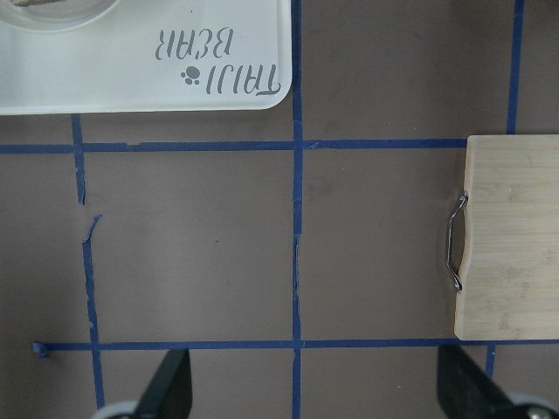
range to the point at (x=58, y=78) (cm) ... 43.3
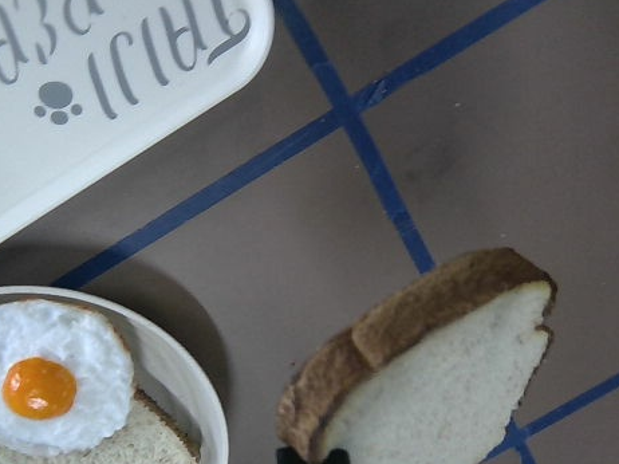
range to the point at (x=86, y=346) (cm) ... 29.4
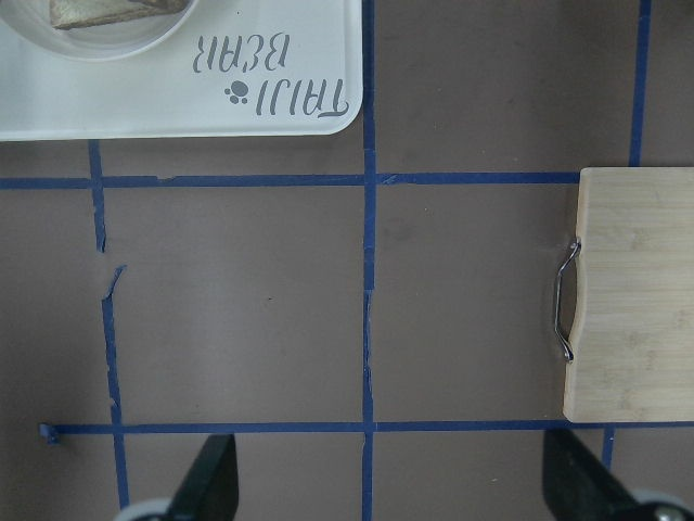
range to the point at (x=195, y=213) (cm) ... 45.2
